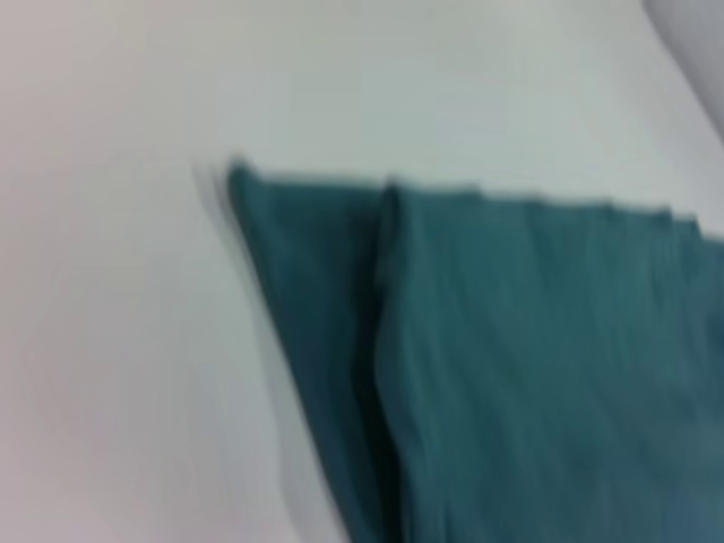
- Find the distance between pixel (287, 320) and the camera. Give it in inches. Roughly is fine. Tell me briefly.
- Seen from the camera, pixel (287, 320) lies at a depth of 10 inches.
- Find the distance between pixel (23, 444) and the camera. Give it in inches. Roughly is fine. Tell me briefly.
- Seen from the camera, pixel (23, 444) lies at a depth of 7 inches.
- Find the distance between pixel (698, 467) and the camera. Give it in inches. Roughly is fine. Tell me briefly.
- Seen from the camera, pixel (698, 467) lies at a depth of 16 inches.
- Find the distance between pixel (70, 399) and the camera. Give it in inches. Roughly is fine. Tell me briefly.
- Seen from the camera, pixel (70, 399) lies at a depth of 8 inches.
- Find the distance between pixel (336, 295) and the camera. Give it in inches. Roughly is fine. Tell me briefly.
- Seen from the camera, pixel (336, 295) lies at a depth of 11 inches.
- Find the distance between pixel (220, 182) and the camera. Give it in inches. Roughly is fine. Tell me briefly.
- Seen from the camera, pixel (220, 182) lies at a depth of 11 inches.
- Is it more than 16 inches from the camera to pixel (432, 442)? Write 1 for yes and 0 for no.
- 0
- Pixel (220, 182) and pixel (698, 467): distance, in inches? Roughly is fine. Tell me briefly.
- The 3D distance between pixel (220, 182) and pixel (698, 467) comes to 13 inches.
